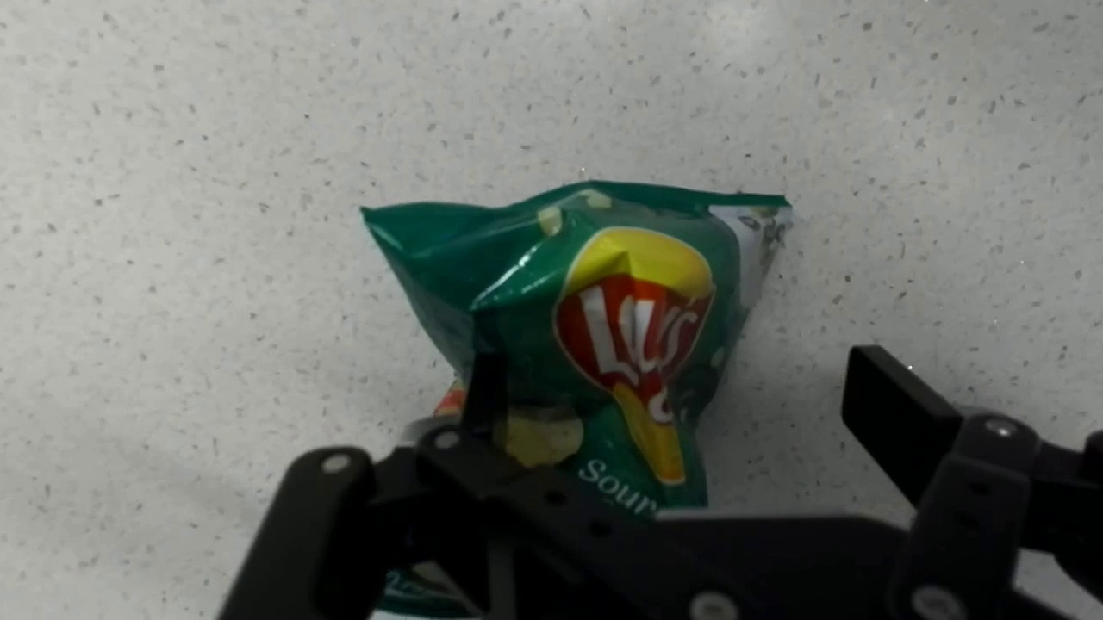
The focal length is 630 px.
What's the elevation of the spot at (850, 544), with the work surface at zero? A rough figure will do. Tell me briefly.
Relative to the work surface, the height of the spot at (850, 544) is 5 inches.
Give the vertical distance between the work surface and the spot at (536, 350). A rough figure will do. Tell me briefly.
Measured up from the work surface, the spot at (536, 350) is at 2 inches.
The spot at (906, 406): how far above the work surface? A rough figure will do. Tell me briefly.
Relative to the work surface, the height of the spot at (906, 406) is 3 inches.
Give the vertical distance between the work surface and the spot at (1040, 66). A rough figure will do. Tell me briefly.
Measured up from the work surface, the spot at (1040, 66) is at 0 inches.
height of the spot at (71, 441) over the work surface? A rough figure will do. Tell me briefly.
The spot at (71, 441) is 0 inches above the work surface.
